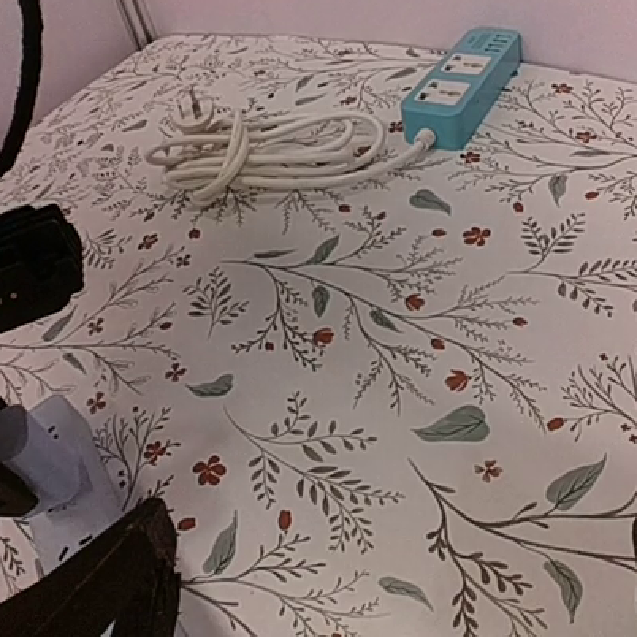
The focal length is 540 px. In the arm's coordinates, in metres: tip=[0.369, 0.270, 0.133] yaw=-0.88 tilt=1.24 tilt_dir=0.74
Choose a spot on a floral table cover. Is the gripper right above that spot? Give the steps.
Floral table cover: pixel (404, 395)
Spot straight below the gripper: (451, 614)
Error right in the picture ≈ -0.016 m
Error up in the picture ≈ 0.106 m
Picture right, in the arm's axes = (cos(yaw), sin(yaw)) = (cos(-0.88), sin(-0.88)) = (0.637, -0.771)
Picture up, in the arm's axes = (-sin(yaw), cos(yaw)) = (0.771, 0.637)
Move = error right · picture right + error up · picture up = -0.016 · (0.637, -0.771) + 0.106 · (0.771, 0.637) = (0.072, 0.080) m
Target = tip + move = (0.369, 0.270) + (0.072, 0.080) = (0.441, 0.350) m
Length of the move = √(0.072² + 0.080²) = 0.108 m
Lined up (within 0.02 m)? 0.108 ≥ 0.02, so no
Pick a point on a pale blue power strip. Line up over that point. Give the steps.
Pale blue power strip: pixel (453, 99)
Spot straight below the gripper: (451, 614)
Error right in the picture ≈ 0.031 m
Error up in the picture ≈ 0.326 m
Picture right, in the arm's axes = (cos(yaw), sin(yaw)) = (cos(-0.88), sin(-0.88)) = (0.637, -0.771)
Picture up, in the arm's axes = (-sin(yaw), cos(yaw)) = (0.771, 0.637)
Move = error right · picture right + error up · picture up = 0.031 · (0.637, -0.771) + 0.326 · (0.771, 0.637) = (0.271, 0.184) m
Target = tip + move = (0.369, 0.270) + (0.271, 0.184) = (0.640, 0.454) m
Length of the move = √(0.271² + 0.184²) = 0.328 m
Lined up before moving (within 0.02 m)? 0.328 ≥ 0.02, so no
